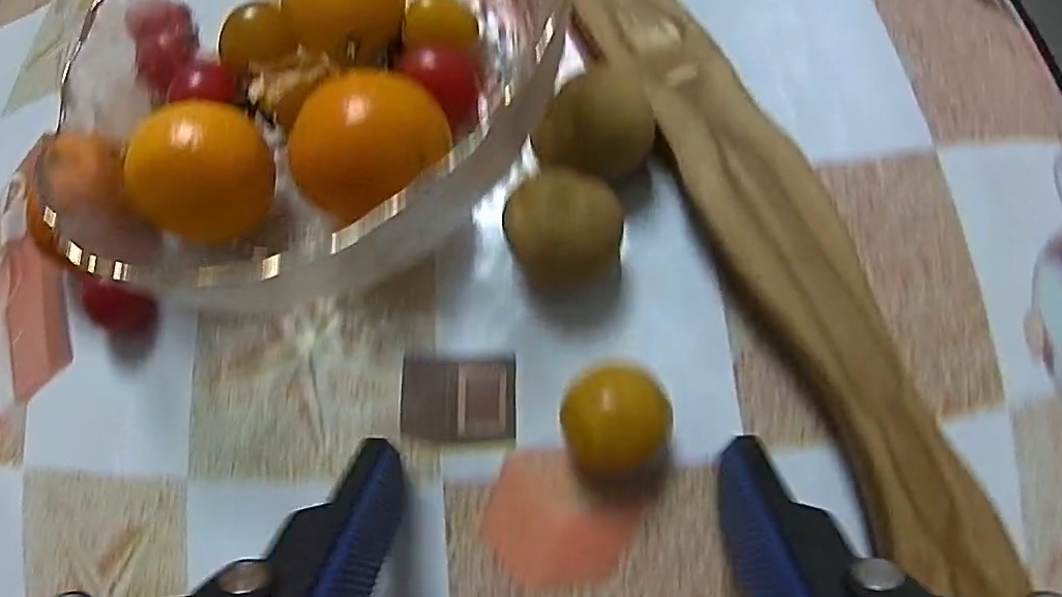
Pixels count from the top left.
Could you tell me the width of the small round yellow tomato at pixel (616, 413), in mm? 20 millimetres.
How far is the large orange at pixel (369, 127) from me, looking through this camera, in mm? 116 millimetres.
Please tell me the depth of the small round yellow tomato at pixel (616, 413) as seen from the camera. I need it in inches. 4.3 inches.
